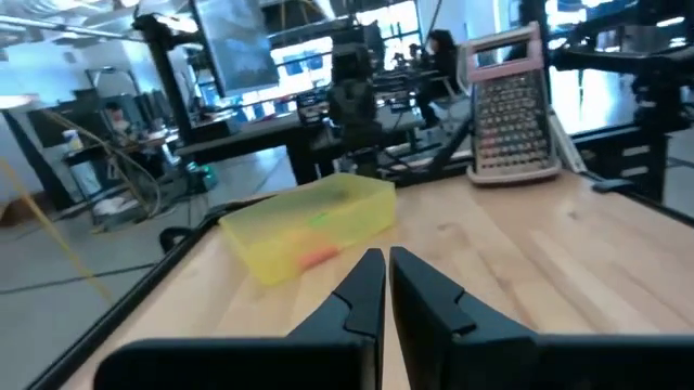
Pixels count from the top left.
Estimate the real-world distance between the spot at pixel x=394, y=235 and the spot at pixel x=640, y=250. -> Approx. 0.304 meters.
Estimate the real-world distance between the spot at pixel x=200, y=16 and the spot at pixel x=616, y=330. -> Approx. 1.036 meters.
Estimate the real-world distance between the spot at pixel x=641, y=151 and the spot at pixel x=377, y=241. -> Approx. 0.625 meters.
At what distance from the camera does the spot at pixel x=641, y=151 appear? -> Approx. 0.733 meters.
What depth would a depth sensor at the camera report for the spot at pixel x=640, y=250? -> Approx. 0.381 meters.
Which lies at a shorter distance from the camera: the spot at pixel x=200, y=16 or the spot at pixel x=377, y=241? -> The spot at pixel x=377, y=241.
